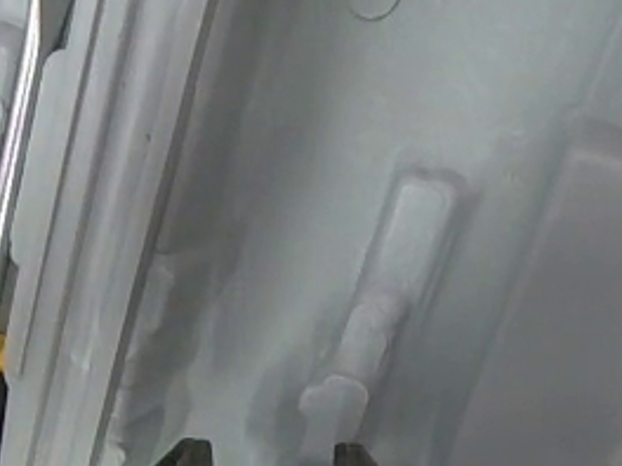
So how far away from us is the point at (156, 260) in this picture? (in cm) 14.3 cm.
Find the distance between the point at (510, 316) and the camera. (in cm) 13.3 cm.
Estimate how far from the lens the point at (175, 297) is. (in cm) 14.6 cm.
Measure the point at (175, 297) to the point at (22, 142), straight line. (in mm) 38 mm.
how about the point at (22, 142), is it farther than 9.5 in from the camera No.
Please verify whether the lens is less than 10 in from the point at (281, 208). Yes.
